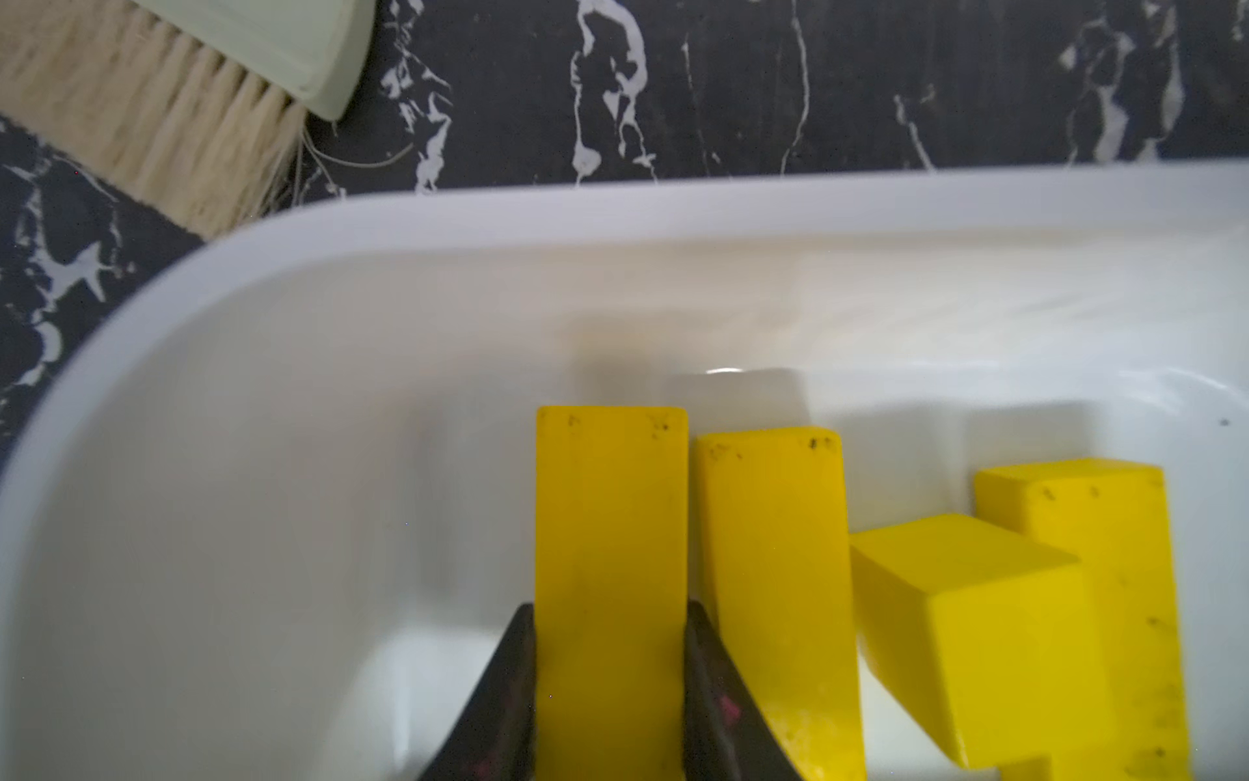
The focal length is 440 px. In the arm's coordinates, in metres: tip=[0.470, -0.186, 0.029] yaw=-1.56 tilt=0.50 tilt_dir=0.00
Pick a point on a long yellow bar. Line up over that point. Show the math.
Long yellow bar: at (1090, 506)
Spot straight below the gripper: (611, 628)
Offset right in the picture ≈ 0.098 m
Offset up in the picture ≈ 0.026 m
Picture right, in the arm's axes = (cos(yaw), sin(yaw)) = (cos(-1.56), sin(-1.56)) = (0.011, -1.000)
Picture up, in the arm's axes = (-sin(yaw), cos(yaw)) = (1.000, 0.011)
Move = offset right × picture right + offset up × picture up = 0.098 × (0.011, -1.000) + 0.026 × (1.000, 0.011) = (0.027, -0.098) m
Target = tip + move = (0.470, -0.186) + (0.027, -0.098) = (0.497, -0.284) m
Length of the move = √(0.027² + (-0.098)²) = 0.102 m
Lined up to begin with (within 0.02 m)? 0.102 ≥ 0.02, so no
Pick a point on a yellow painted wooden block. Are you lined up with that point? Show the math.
Yellow painted wooden block: at (613, 453)
Spot straight below the gripper: (611, 628)
Offset right in the picture ≈ 0.000 m
Offset up in the picture ≈ 0.037 m
Picture right, in the arm's axes = (cos(yaw), sin(yaw)) = (cos(-1.56), sin(-1.56)) = (0.011, -1.000)
Picture up, in the arm's axes = (-sin(yaw), cos(yaw)) = (1.000, 0.011)
Move = offset right × picture right + offset up × picture up = 0.000 × (0.011, -1.000) + 0.037 × (1.000, 0.011) = (0.037, 0.000) m
Target = tip + move = (0.470, -0.186) + (0.037, 0.000) = (0.507, -0.186) m
Length of the move = √(0.037² + 0.000²) = 0.037 m
Lined up (within 0.02 m)? 0.037 ≥ 0.02, so no
